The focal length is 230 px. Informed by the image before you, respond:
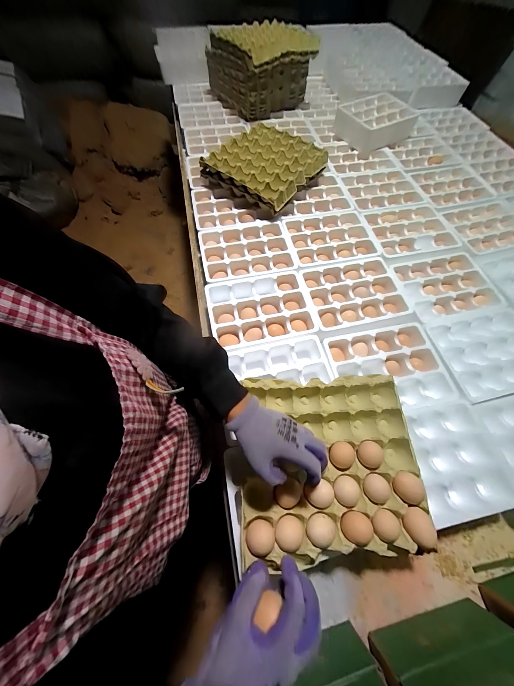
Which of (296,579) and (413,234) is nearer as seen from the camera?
(296,579)

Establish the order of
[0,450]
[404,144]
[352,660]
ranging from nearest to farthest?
[0,450]
[352,660]
[404,144]

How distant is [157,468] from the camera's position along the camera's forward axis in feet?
0.775

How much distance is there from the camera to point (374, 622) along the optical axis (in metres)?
0.383

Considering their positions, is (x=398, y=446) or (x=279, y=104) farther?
(x=279, y=104)

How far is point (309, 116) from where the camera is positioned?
983 mm

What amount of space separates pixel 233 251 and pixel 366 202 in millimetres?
484

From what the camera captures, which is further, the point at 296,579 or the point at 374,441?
the point at 374,441

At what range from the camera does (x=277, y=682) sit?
200 mm

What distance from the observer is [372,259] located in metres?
0.631

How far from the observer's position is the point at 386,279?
0.599 metres

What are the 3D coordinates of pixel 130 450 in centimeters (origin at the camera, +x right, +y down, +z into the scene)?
(-10.7, 9.1, 19.2)

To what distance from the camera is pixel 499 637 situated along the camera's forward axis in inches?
12.65

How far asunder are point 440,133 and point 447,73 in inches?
14.32

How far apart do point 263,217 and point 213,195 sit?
0.217m

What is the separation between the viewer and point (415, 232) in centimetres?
68.6

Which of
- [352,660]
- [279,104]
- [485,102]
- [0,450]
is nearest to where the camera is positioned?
[0,450]

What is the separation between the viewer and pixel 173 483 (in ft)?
0.878

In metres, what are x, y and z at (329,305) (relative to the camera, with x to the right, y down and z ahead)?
(0.177, -0.091, 0.558)

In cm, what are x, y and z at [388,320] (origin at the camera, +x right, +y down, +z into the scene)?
(31.9, -5.4, 55.2)

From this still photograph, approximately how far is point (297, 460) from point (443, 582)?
421 mm

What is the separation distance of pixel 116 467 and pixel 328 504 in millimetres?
326

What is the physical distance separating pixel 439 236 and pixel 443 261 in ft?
0.283
